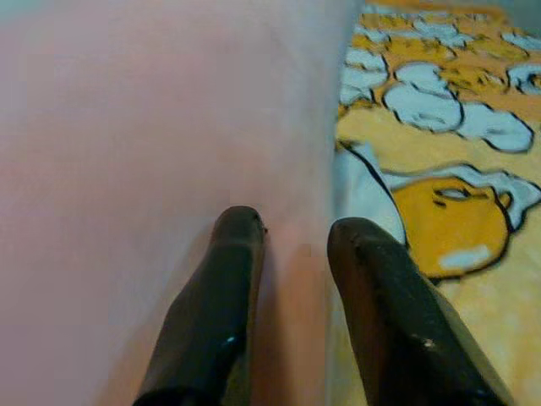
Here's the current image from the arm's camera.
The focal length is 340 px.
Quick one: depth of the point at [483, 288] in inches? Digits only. 9.8
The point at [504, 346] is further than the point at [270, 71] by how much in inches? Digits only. 2.6
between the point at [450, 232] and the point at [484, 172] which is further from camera point at [484, 172]
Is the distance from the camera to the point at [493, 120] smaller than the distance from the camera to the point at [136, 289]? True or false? false
